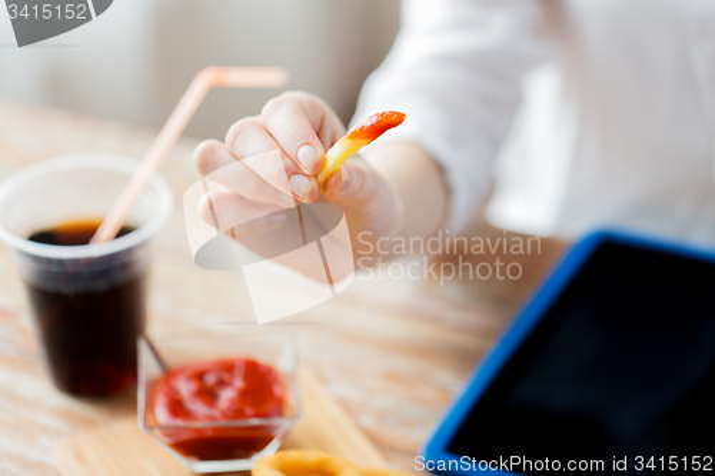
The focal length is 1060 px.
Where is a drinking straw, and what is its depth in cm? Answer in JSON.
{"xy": [178, 129], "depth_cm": 53.5}
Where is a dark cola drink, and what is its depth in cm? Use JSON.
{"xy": [87, 310], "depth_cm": 59.5}
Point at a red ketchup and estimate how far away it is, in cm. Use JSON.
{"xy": [218, 406], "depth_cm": 56.4}
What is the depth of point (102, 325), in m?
0.60
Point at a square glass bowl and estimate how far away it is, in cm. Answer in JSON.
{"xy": [222, 432], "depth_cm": 54.1}
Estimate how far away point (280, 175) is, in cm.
44.5
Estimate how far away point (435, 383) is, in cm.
65.2
